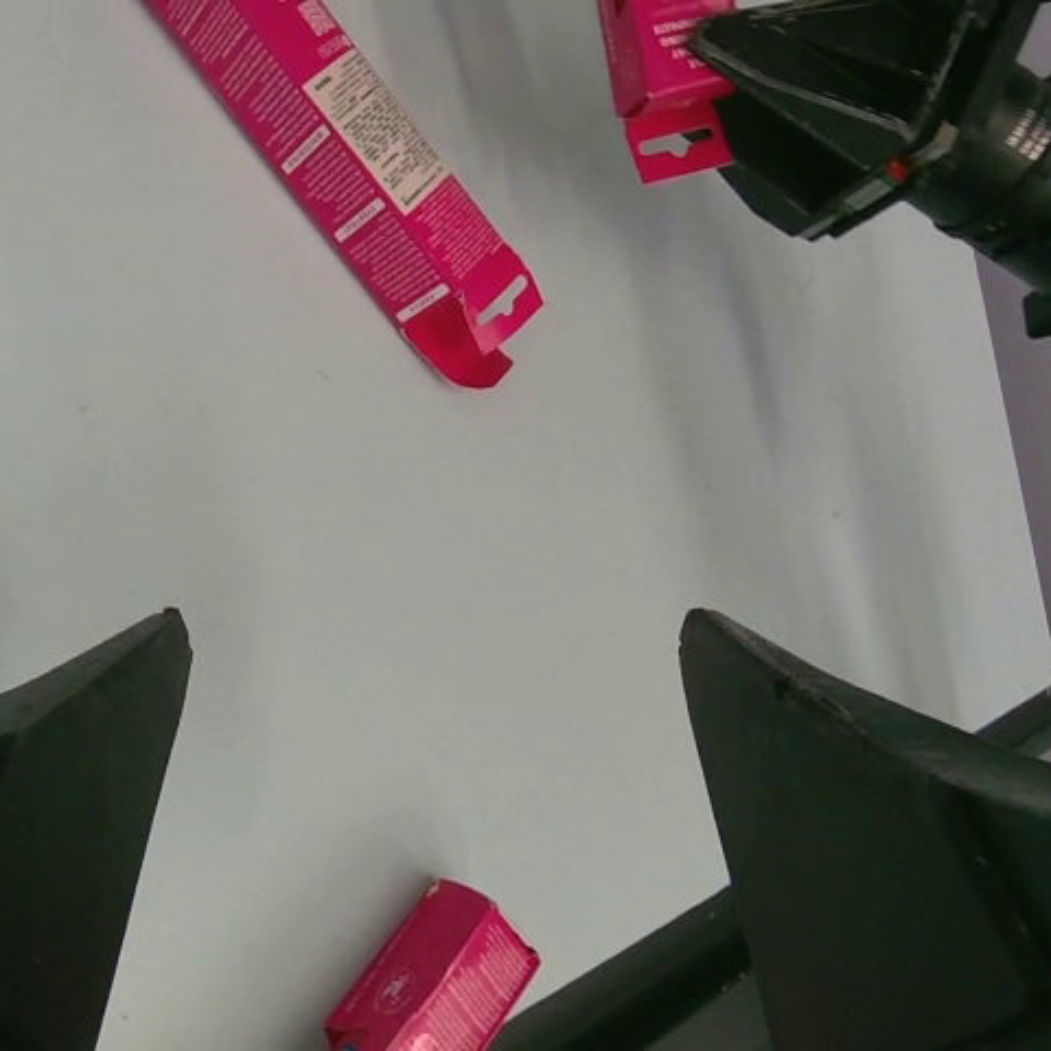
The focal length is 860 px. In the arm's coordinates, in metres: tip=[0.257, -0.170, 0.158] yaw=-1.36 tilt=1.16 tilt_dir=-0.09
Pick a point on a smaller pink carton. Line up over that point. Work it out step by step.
Smaller pink carton: pixel (445, 984)
Where the gripper would land: (166, 662)
Offset right in the picture ≈ 0.086 m
Offset up in the picture ≈ -0.104 m
Picture right, in the arm's axes = (cos(yaw), sin(yaw)) = (cos(-1.36), sin(-1.36)) = (0.209, -0.978)
Picture up, in the arm's axes = (-sin(yaw), cos(yaw)) = (0.978, 0.209)
Move = offset right · picture right + offset up · picture up = 0.086 · (0.209, -0.978) + (-0.104) · (0.978, 0.209) = (-0.084, -0.106) m
New position = tip + move = (0.257, -0.170) + (-0.084, -0.106) = (0.173, -0.276) m
Distance to move = √((-0.084)² + (-0.106)²) = 0.135 m
Lined up before moving (within 0.02 m)? 0.135 ≥ 0.02, so no
